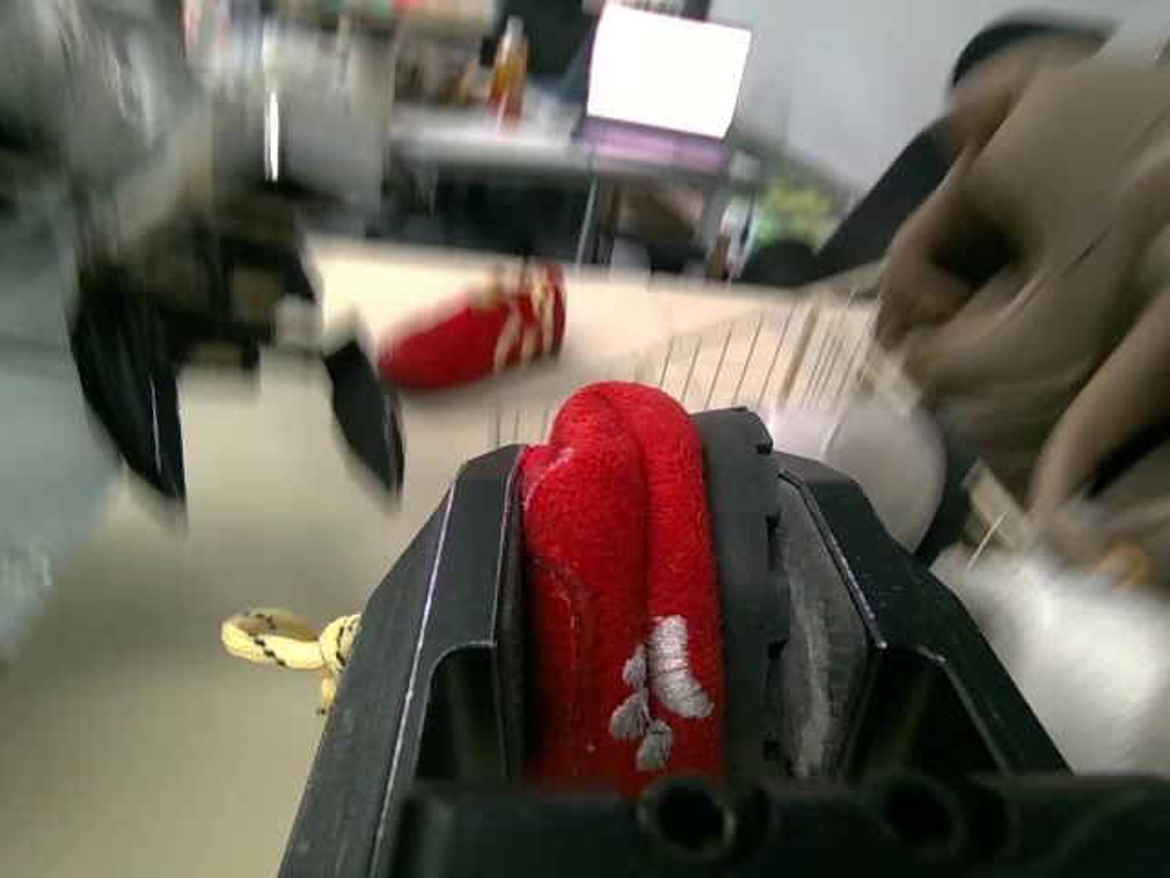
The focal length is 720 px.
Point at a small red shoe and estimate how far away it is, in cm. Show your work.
Position in the image: (509, 321)
Endpoints: (464, 301), (488, 375)
Size in the image = sqrt((488 - 464)**2 + (375 - 301)**2) = 78 px
True size ~ 5.7 cm
Depth = focal length * true size / size in the image = 720 * 5.7 / 78 = 52.6 cm
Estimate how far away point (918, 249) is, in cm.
23.7
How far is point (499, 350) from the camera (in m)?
0.535
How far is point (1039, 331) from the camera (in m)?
0.197
